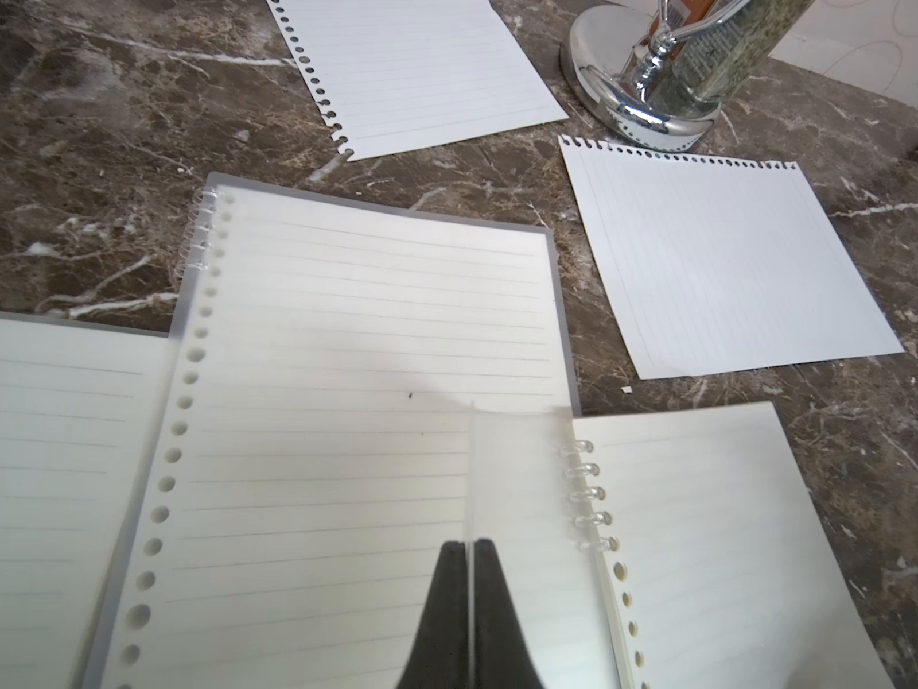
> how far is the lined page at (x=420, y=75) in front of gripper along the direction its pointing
26.2 cm
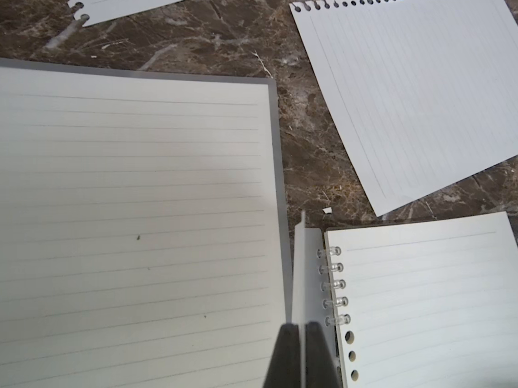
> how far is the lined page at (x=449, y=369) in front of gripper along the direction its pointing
6.3 cm
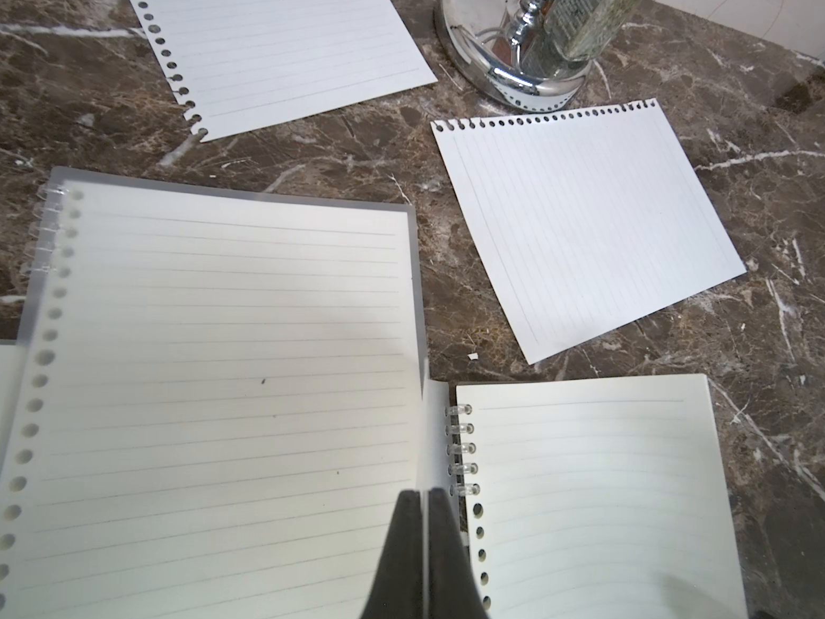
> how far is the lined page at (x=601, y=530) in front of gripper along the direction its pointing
6.9 cm
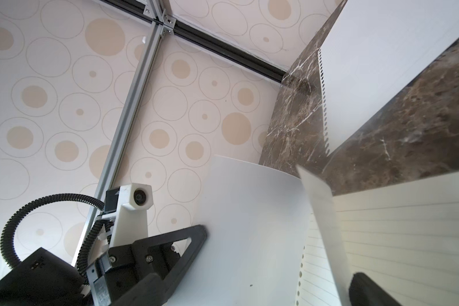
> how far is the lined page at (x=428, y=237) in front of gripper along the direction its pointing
3.0 cm
